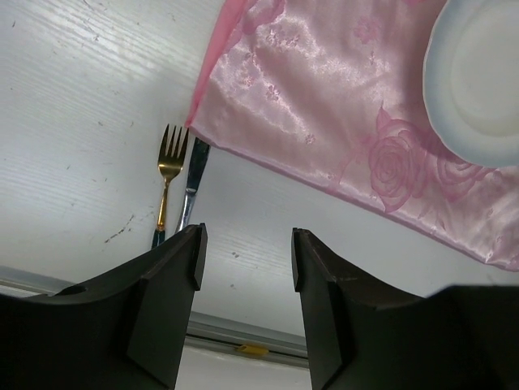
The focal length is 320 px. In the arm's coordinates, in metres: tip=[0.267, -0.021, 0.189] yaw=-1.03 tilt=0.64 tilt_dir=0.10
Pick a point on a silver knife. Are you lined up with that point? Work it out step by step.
Silver knife: at (200, 148)
Where the gripper would land if lowered straight down: (199, 161)
Offset right in the picture ≈ 0.002 m
Offset up in the picture ≈ 0.013 m
Picture right, in the arm's axes = (cos(yaw), sin(yaw)) = (cos(-1.03), sin(-1.03)) = (0.515, -0.857)
Picture up, in the arm's axes = (-sin(yaw), cos(yaw)) = (0.857, 0.515)
Move = offset right · picture right + offset up · picture up = 0.002 · (0.515, -0.857) + 0.013 · (0.857, 0.515) = (0.012, 0.005) m
Target = tip + move = (0.267, -0.021) + (0.012, 0.005) = (0.279, -0.016) m
Distance to move = √(0.012² + 0.005²) = 0.013 m
Lined up (within 0.02 m)? 0.013 < 0.02, so yes
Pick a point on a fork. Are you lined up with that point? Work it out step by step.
Fork: at (172, 156)
Where the gripper would land if lowered straight down: (199, 161)
Offset right in the picture ≈ -0.026 m
Offset up in the picture ≈ 0.006 m
Picture right, in the arm's axes = (cos(yaw), sin(yaw)) = (cos(-1.03), sin(-1.03)) = (0.515, -0.857)
Picture up, in the arm's axes = (-sin(yaw), cos(yaw)) = (0.857, 0.515)
Move = offset right · picture right + offset up · picture up = -0.026 · (0.515, -0.857) + 0.006 · (0.857, 0.515) = (-0.008, 0.025) m
Target = tip + move = (0.267, -0.021) + (-0.008, 0.025) = (0.259, 0.004) m
Distance to move = √((-0.008)² + 0.025²) = 0.026 m
Lined up (within 0.02 m)? 0.026 ≥ 0.02, so no
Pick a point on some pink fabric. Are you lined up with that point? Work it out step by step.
Pink fabric: at (309, 91)
Where the gripper would land if lowered straight down: (199, 161)
Offset right in the picture ≈ 0.111 m
Offset up in the picture ≈ 0.066 m
Picture right, in the arm's axes = (cos(yaw), sin(yaw)) = (cos(-1.03), sin(-1.03)) = (0.515, -0.857)
Picture up, in the arm's axes = (-sin(yaw), cos(yaw)) = (0.857, 0.515)
Move = offset right · picture right + offset up · picture up = 0.111 · (0.515, -0.857) + 0.066 · (0.857, 0.515) = (0.114, -0.061) m
Target = tip + move = (0.267, -0.021) + (0.114, -0.061) = (0.381, -0.082) m
Distance to move = √(0.114² + (-0.061)²) = 0.129 m
Lined up (within 0.02 m)? 0.129 ≥ 0.02, so no
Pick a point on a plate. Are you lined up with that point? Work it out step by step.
Plate: at (471, 65)
Where the gripper would land if lowered straight down: (199, 161)
Offset right in the picture ≈ 0.314 m
Offset up in the picture ≈ 0.097 m
Picture right, in the arm's axes = (cos(yaw), sin(yaw)) = (cos(-1.03), sin(-1.03)) = (0.515, -0.857)
Picture up, in the arm's axes = (-sin(yaw), cos(yaw)) = (0.857, 0.515)
Move = offset right · picture right + offset up · picture up = 0.314 · (0.515, -0.857) + 0.097 · (0.857, 0.515) = (0.245, -0.219) m
Target = tip + move = (0.267, -0.021) + (0.245, -0.219) = (0.512, -0.240) m
Distance to move = √(0.245² + (-0.219)²) = 0.329 m
Lined up (within 0.02 m)? 0.329 ≥ 0.02, so no
